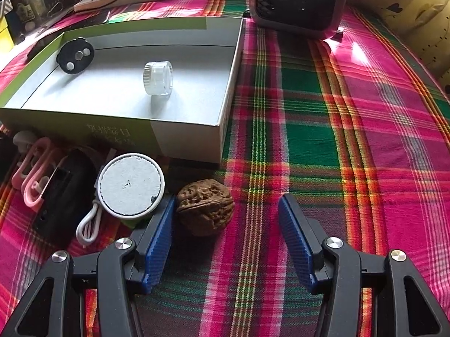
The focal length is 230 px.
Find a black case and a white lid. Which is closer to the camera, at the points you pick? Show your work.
Black case: at (59, 197), depth ≈ 10.4 cm
White lid: at (158, 77), depth ≈ 16.4 cm
Depths: 10.4 < 16.4
Closer to the camera: black case
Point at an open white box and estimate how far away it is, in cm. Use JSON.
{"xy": [42, 100], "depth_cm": 19.0}
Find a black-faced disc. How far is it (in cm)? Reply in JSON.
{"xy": [74, 55], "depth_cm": 20.4}
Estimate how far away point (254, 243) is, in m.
0.113
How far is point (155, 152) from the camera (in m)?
0.139
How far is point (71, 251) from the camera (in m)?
0.104
